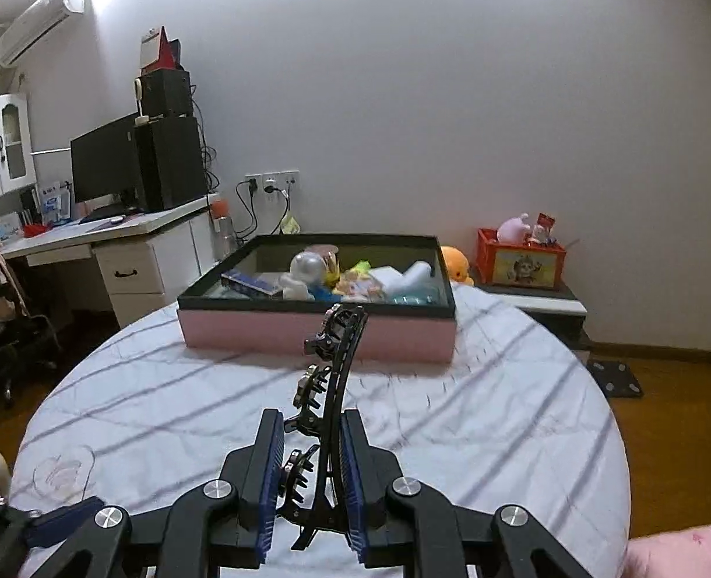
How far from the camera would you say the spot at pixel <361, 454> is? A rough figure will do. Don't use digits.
nine centimetres
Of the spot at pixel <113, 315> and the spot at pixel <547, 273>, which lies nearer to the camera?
the spot at pixel <547, 273>
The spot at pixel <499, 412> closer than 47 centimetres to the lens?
yes
